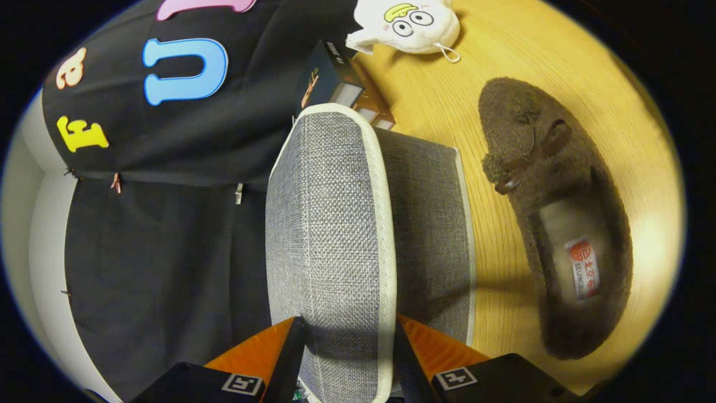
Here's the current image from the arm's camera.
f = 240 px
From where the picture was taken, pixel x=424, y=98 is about 31.5 cm away.
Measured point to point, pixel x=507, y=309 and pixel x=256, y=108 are 90.1 cm apart.
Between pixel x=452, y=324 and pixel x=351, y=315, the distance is 14.5 cm.
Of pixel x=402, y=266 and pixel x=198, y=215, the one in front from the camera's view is pixel x=402, y=266.
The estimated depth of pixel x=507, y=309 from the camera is 19.3 cm.
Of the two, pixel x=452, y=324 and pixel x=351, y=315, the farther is pixel x=452, y=324.
